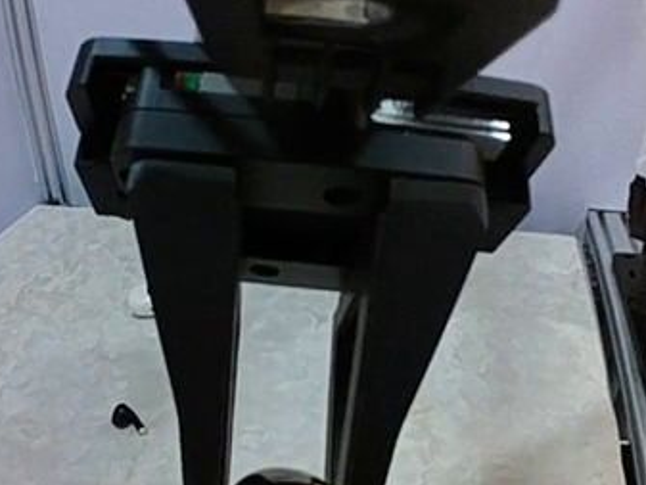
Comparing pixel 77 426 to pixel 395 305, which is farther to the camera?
pixel 77 426

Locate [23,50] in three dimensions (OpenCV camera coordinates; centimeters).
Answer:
(-40.7, -26.3, 80.3)

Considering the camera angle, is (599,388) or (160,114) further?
(599,388)

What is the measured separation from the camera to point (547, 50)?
2.224 feet

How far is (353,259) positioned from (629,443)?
15.17 inches

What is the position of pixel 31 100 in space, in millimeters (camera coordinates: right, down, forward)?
(-405, -198, 835)

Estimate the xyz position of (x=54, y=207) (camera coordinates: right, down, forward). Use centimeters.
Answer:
(-36.3, -4.6, 83.4)

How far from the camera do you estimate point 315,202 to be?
0.413 feet

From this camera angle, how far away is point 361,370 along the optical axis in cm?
12.0

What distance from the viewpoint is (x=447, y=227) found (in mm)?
118

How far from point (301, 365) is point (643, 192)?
314 mm

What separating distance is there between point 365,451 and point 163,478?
348mm

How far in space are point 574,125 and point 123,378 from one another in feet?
1.816

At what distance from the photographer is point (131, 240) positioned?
0.740 metres

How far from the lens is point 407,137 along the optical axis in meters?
0.123

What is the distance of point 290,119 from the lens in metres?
0.120

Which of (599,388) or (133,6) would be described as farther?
(133,6)

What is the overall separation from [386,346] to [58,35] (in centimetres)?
83.6

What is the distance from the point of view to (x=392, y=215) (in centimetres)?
11.7

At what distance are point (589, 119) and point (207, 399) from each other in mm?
695

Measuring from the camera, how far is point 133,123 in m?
0.117

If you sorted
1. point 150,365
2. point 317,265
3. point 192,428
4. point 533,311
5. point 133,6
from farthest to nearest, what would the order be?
point 133,6
point 533,311
point 150,365
point 317,265
point 192,428

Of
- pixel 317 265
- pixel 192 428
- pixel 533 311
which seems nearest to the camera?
pixel 192 428
